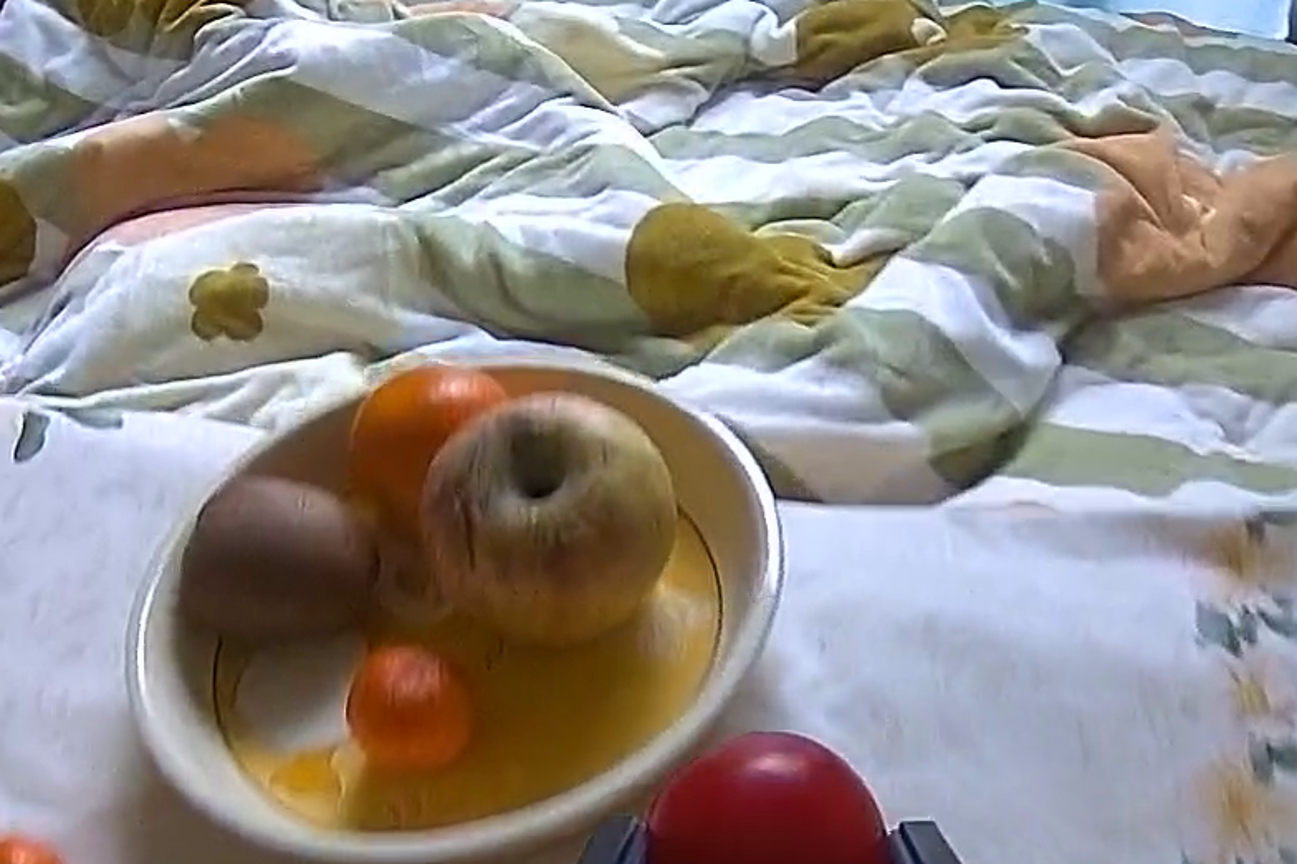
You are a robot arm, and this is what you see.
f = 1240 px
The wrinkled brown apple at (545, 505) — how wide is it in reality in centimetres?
7
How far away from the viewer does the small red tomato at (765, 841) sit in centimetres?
13
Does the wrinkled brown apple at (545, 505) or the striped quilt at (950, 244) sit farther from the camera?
striped quilt
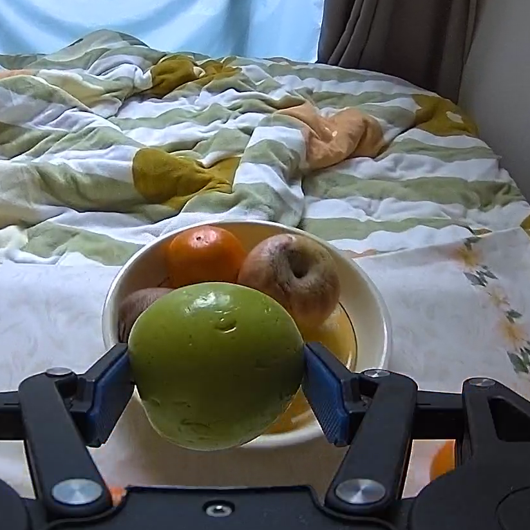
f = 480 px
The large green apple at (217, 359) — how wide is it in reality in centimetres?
5
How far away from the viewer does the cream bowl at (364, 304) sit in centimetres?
34
